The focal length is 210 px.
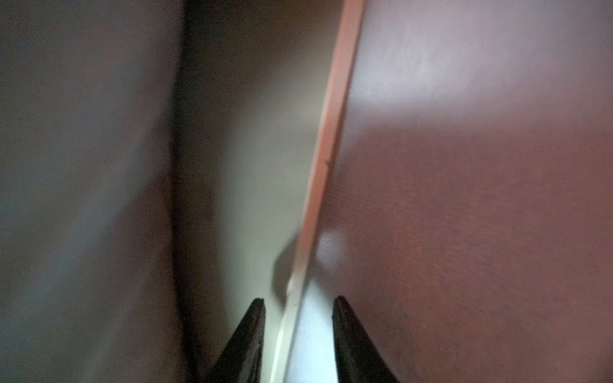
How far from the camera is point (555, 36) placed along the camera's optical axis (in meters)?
0.057

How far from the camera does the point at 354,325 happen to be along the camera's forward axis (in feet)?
0.248

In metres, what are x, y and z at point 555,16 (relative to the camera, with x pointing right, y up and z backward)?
(0.067, 0.042, -0.057)

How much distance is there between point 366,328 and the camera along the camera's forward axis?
0.097 m

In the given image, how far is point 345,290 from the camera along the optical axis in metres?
0.101

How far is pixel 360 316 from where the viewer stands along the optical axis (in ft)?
0.314

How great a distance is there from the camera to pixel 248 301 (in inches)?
5.00

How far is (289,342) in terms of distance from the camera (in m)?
0.118

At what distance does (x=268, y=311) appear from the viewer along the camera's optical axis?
0.379 ft

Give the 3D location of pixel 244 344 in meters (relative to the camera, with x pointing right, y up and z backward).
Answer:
(-0.018, -0.046, -0.068)

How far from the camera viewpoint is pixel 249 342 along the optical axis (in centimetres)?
7.0

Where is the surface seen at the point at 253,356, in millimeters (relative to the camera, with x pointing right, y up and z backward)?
(-16, -54, -73)
